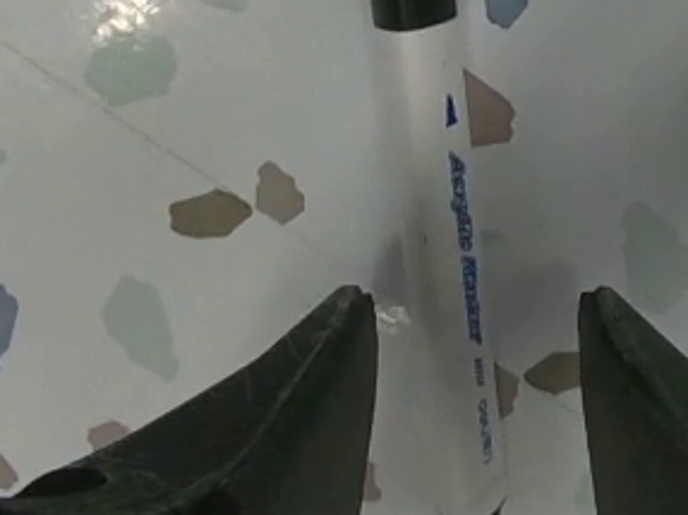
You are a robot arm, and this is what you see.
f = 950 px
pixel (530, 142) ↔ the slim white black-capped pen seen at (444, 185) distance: 0.016 m
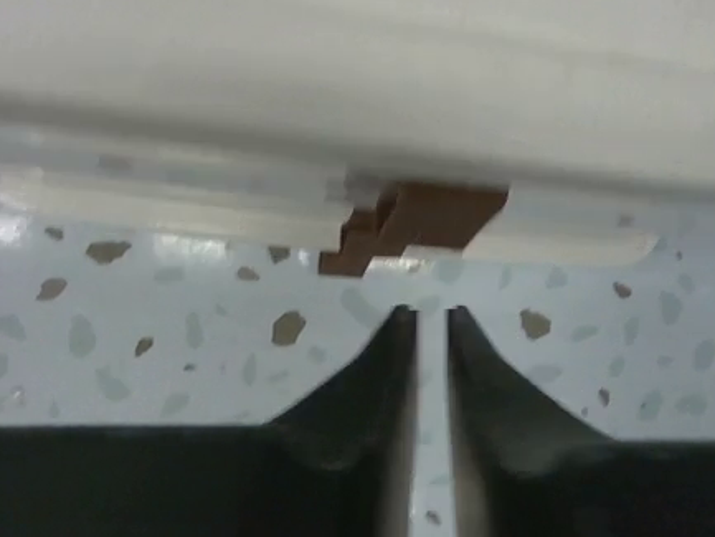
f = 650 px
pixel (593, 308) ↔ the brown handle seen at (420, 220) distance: 0.253 m
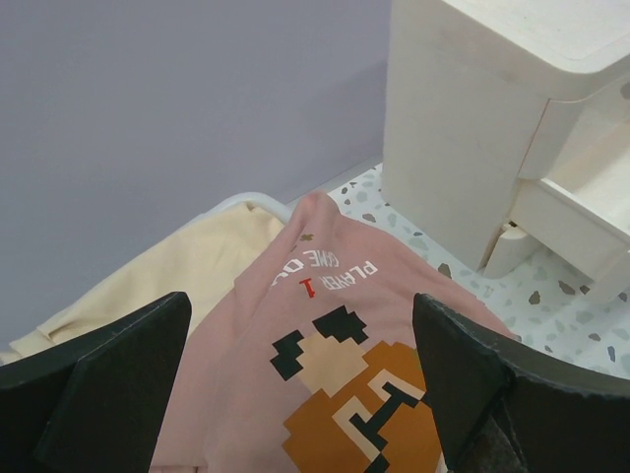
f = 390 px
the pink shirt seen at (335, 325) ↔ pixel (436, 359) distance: 0.128 m
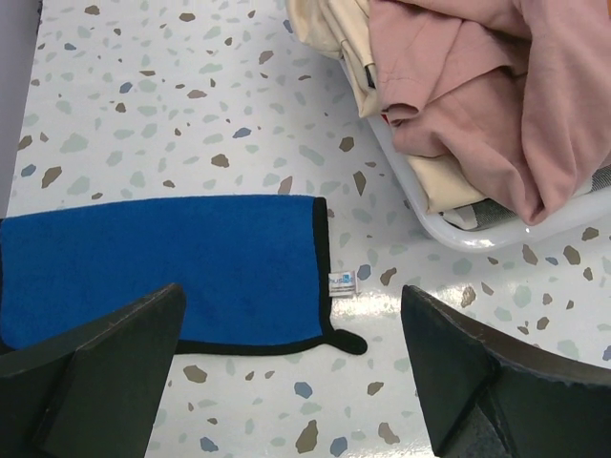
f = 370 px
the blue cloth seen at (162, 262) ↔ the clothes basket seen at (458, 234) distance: 0.251 m
